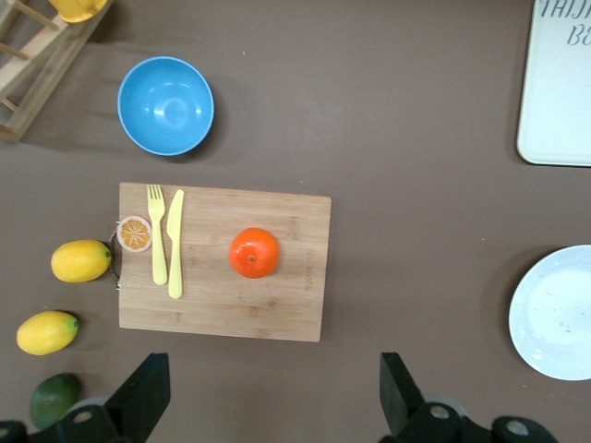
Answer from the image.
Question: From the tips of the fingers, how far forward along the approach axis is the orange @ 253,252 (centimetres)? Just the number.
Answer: 34.5

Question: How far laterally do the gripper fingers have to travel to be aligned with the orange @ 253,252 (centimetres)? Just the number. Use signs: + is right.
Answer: -5.4

